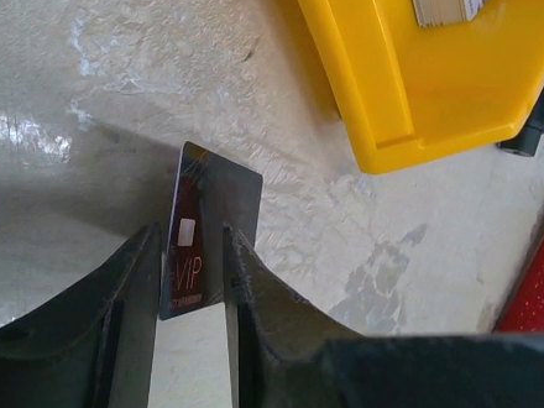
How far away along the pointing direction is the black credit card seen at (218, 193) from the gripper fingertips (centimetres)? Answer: 3.2
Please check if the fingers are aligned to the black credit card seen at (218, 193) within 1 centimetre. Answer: no
